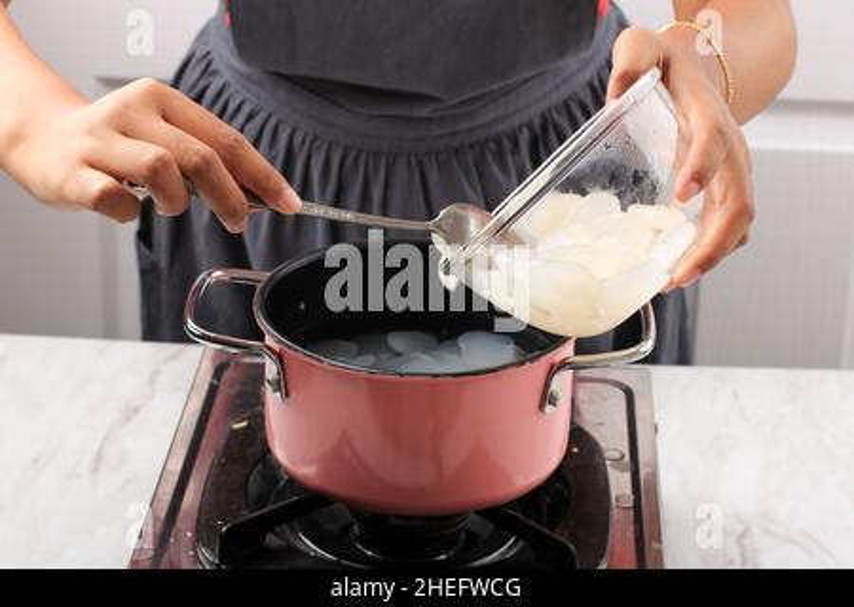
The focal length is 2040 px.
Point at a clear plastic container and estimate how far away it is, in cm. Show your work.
Location: (591, 222)
Opposite edges: (515, 315), (676, 120)
Size in pixels = √((676 - 515)² + (315 - 120)²) = 253 px
Physical size ≈ 12.3 cm
Depth = focal length × physical size / size in pixels = 2040 × 12.3 / 253 = 99.2 cm
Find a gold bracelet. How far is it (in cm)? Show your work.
Location: (714, 46)
Opposite edges: (682, 21), (733, 99)
Size in pixels = √((733 - 682)² + (99 - 21)²) = 93 px
Physical size ≈ 5.5 cm
Depth = focal length × physical size / size in pixels = 2040 × 5.5 / 93 = 120.6 cm
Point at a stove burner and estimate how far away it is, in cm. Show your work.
Location: (321, 532)
Opposite edges: (154, 494), (655, 494)
Size in pixels = 655 - 154 = 501 px
Physical size ≈ 25.7 cm
Depth = focal length × physical size / size in pixels = 2040 × 25.7 / 501 = 104.6 cm
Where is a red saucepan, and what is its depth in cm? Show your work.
Location: (401, 410)
Opposite edges: (188, 331), (564, 444)
Size in pixels = √((564 - 188)² + (444 - 331)²) = 393 px
Physical size ≈ 19.0 cm
Depth = focal length × physical size / size in pixels = 2040 × 19.0 / 393 = 98.6 cm
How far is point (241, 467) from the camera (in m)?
1.083
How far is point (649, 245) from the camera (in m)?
1.004
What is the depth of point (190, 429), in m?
1.113
